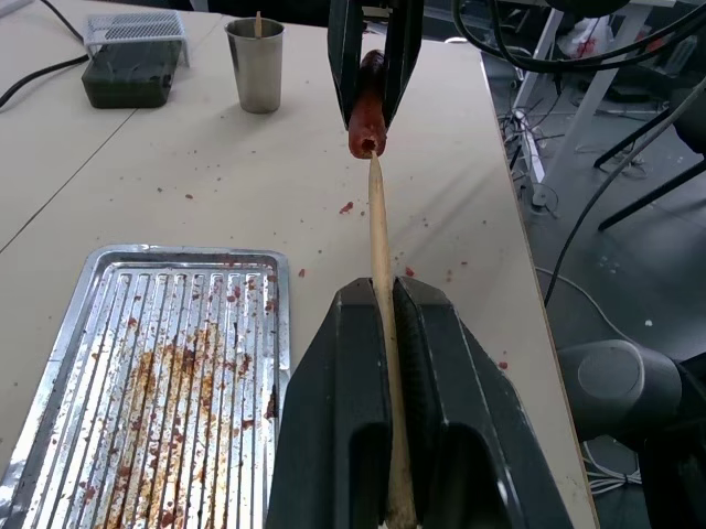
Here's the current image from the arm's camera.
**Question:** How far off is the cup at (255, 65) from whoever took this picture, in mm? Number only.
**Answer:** 450

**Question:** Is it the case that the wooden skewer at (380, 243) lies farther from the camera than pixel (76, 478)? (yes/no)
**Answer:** No.

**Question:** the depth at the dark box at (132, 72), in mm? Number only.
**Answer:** 472

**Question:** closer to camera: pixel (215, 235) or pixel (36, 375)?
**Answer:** pixel (36, 375)

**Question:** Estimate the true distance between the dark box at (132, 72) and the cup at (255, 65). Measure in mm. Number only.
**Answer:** 138

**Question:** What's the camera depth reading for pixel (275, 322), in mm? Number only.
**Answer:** 286

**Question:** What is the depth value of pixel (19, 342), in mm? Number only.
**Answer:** 269

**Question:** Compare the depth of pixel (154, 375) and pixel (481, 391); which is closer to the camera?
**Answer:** pixel (481, 391)

